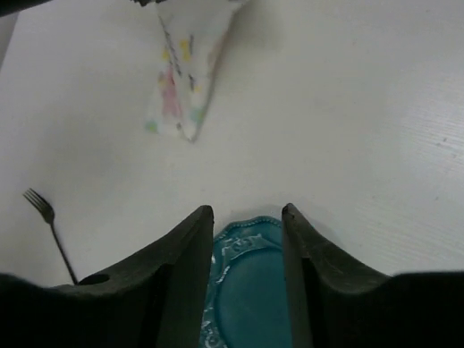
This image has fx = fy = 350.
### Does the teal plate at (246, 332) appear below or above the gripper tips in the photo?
below

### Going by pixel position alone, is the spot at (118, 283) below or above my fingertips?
below

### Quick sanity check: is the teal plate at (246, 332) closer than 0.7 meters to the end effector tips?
yep

